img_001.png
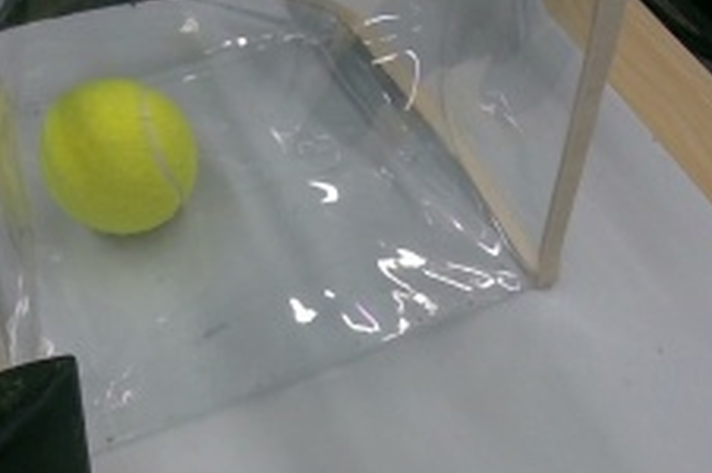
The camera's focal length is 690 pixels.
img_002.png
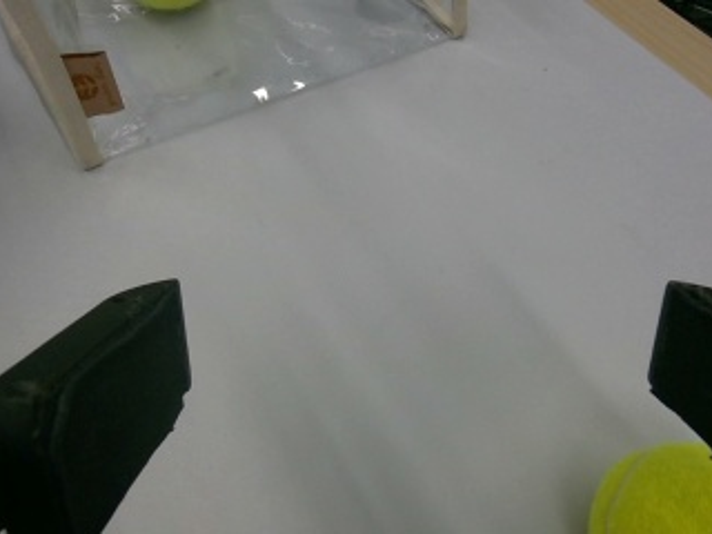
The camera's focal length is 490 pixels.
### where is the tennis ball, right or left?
right

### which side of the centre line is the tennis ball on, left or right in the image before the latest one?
left

